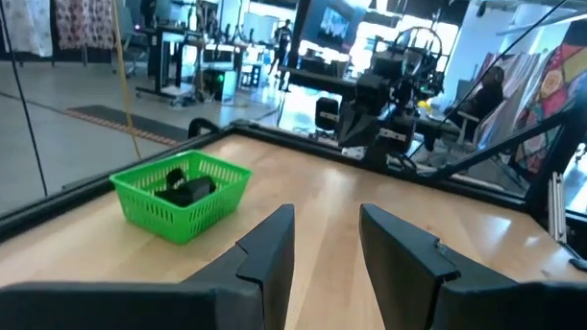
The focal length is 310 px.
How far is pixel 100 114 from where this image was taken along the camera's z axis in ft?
10.184

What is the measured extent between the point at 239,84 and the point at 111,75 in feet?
6.487

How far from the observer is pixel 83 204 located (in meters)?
0.415

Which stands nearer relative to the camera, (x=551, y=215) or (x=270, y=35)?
(x=551, y=215)

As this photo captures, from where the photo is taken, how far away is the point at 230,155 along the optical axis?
2.243 feet

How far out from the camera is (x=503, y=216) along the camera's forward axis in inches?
26.39

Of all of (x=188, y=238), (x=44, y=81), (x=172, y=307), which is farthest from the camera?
(x=44, y=81)

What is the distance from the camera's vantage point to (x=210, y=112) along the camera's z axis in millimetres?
3789

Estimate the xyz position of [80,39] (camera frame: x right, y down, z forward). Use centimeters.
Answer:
(-277.3, -163.0, 407.1)

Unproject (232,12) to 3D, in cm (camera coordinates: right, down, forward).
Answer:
(-76.0, -191.6, 393.4)

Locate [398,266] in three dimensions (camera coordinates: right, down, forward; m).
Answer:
(0.025, 0.024, 0.074)

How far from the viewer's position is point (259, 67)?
13.895ft

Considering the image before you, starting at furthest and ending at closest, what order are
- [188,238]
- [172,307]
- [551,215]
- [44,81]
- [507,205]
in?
[44,81] → [507,205] → [551,215] → [188,238] → [172,307]

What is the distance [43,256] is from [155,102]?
12.626 feet

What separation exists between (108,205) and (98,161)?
2.166 metres

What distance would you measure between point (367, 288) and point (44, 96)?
4003mm

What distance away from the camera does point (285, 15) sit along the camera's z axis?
3.953m

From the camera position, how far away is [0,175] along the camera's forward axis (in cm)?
184.8

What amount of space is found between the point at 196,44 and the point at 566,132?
13.555 feet

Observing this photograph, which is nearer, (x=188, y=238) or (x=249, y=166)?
(x=188, y=238)

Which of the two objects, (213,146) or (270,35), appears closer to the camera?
(213,146)

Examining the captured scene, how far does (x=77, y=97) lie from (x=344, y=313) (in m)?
4.006

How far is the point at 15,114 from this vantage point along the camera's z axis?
2.691 metres
